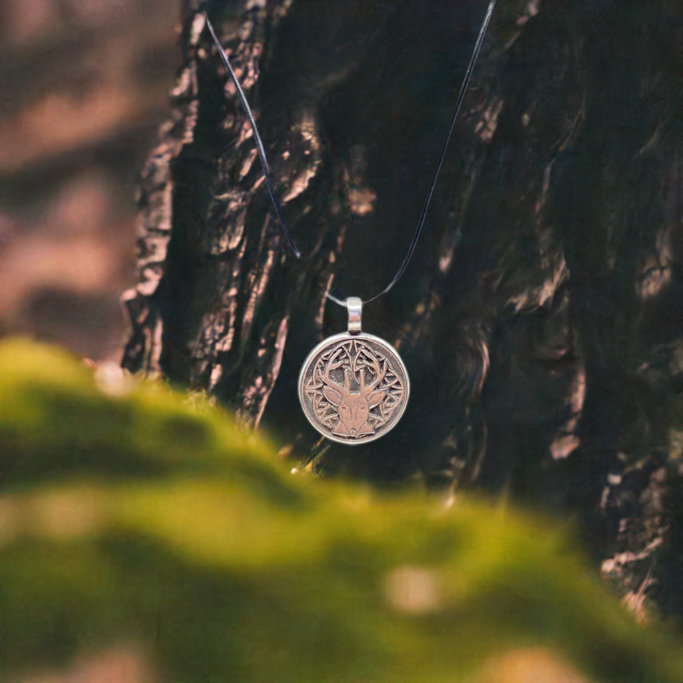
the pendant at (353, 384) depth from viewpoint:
260 millimetres
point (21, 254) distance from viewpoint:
255 millimetres
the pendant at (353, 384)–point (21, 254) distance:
91 millimetres
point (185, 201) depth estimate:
257 millimetres
